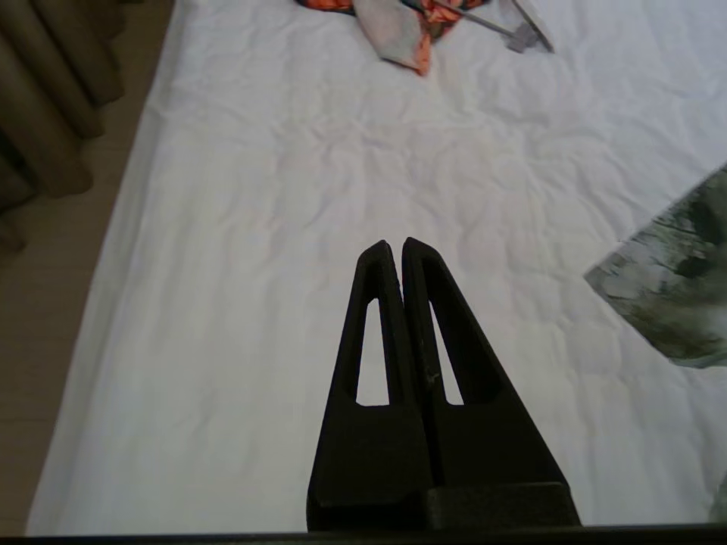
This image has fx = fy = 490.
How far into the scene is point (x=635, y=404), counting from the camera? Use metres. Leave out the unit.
0.564
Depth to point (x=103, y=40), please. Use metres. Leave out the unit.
1.615
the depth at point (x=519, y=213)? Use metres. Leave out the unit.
0.694
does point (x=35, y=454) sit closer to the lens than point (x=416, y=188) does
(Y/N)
N
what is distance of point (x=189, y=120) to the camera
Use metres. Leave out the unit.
0.752
